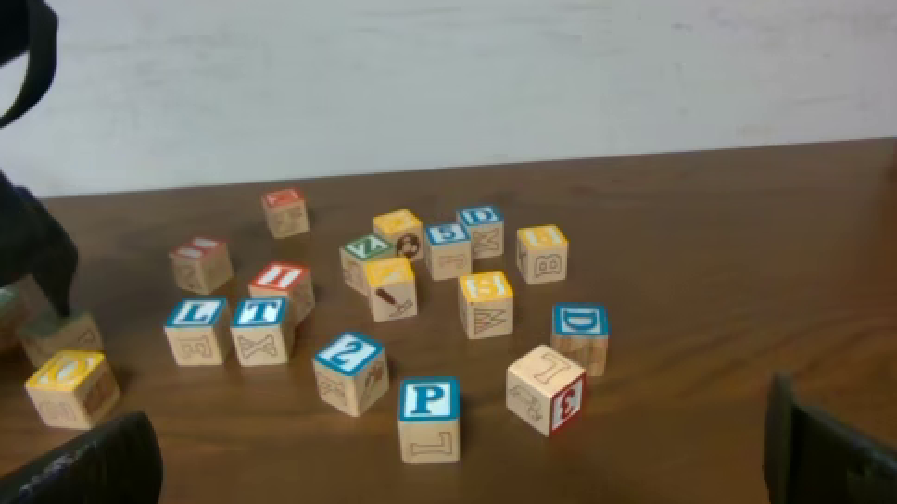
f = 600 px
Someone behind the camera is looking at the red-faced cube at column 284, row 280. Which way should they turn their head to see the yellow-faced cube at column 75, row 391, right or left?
Left

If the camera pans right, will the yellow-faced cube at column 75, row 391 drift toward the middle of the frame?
No

